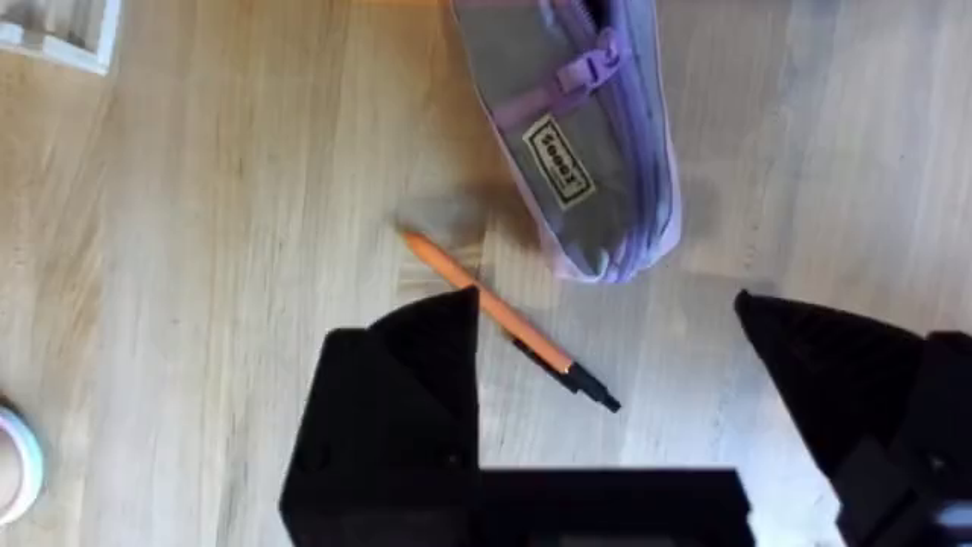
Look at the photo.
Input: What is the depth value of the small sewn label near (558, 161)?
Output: about 24.2 cm
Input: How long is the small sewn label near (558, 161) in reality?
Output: about 4.0 cm
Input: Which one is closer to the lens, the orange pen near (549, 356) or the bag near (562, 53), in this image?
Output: the bag
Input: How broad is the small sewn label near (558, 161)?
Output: about 1.7 cm
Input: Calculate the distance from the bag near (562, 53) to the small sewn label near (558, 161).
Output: about 4.4 cm
